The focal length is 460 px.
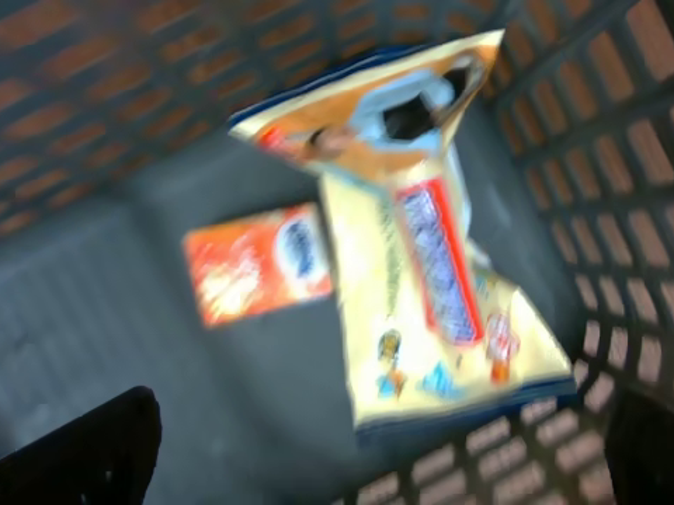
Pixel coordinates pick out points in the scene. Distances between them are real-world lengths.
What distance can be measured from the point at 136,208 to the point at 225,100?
0.095 meters

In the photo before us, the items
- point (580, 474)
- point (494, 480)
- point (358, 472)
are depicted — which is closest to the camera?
point (580, 474)

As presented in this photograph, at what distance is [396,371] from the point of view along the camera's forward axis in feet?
0.851

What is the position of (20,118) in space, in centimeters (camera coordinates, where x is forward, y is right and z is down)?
(18.8, -12.3, -5.2)

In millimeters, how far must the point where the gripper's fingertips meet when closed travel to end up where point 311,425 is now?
210

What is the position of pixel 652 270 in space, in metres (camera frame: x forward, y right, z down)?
(0.191, 0.141, 0.008)

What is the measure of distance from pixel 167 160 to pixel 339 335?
0.146 meters

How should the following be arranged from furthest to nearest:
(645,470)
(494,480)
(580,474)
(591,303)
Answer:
(591,303), (494,480), (580,474), (645,470)

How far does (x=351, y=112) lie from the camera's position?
204 mm

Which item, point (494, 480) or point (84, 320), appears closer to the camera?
point (494, 480)

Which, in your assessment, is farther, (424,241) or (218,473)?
(218,473)

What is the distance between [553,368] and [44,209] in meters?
0.299

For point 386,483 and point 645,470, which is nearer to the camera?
point 645,470

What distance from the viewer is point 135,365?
0.294 m

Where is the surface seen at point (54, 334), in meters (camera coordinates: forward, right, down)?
(0.294, -0.173, 0.051)

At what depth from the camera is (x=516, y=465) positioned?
8.93 inches

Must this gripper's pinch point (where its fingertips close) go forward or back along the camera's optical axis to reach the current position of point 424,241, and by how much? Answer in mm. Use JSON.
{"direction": "forward", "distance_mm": 115}

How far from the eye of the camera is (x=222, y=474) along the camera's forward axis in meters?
0.293

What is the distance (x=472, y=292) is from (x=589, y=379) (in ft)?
0.323

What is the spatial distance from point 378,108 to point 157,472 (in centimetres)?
25.9

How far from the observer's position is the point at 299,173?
0.281 metres

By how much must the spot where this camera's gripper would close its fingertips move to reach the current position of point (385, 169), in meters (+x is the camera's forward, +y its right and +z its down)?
(0.115, 0.015, -0.073)

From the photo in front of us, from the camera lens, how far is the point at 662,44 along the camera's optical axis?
0.136 meters

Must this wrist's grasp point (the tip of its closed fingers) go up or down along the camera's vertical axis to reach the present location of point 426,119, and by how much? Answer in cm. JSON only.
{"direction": "up", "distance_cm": 9.2}

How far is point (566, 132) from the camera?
0.664 feet

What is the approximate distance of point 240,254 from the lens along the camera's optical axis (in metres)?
0.262

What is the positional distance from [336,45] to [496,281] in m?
0.145
